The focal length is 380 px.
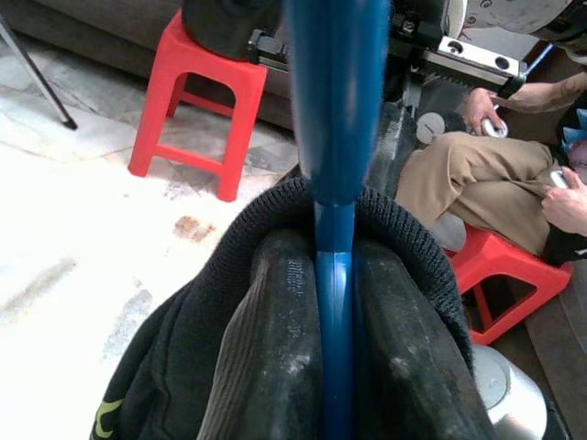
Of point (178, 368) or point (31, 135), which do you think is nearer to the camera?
point (178, 368)

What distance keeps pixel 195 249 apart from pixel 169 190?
0.228 m

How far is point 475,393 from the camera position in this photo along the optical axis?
55 millimetres

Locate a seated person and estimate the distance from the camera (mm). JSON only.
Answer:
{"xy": [495, 175], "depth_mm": 848}

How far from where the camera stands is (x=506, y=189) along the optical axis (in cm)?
84.5

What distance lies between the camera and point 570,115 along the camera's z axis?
89.3 cm

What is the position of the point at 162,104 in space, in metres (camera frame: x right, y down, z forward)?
(-0.367, -0.319, 1.005)

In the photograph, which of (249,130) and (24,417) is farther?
(249,130)

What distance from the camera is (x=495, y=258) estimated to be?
0.891 meters

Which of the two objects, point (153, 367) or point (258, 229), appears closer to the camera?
point (258, 229)

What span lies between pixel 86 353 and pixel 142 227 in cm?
35.9

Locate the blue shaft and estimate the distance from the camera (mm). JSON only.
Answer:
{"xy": [337, 303], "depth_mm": 71}

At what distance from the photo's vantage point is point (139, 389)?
139 mm

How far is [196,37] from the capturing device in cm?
92.3

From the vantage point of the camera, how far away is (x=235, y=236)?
0.312 ft

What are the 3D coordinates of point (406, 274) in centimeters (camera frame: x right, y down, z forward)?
(2.3, 1.1, 7.6)

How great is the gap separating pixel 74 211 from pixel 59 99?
0.374m

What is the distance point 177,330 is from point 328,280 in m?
0.066

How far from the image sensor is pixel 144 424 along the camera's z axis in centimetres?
14.5
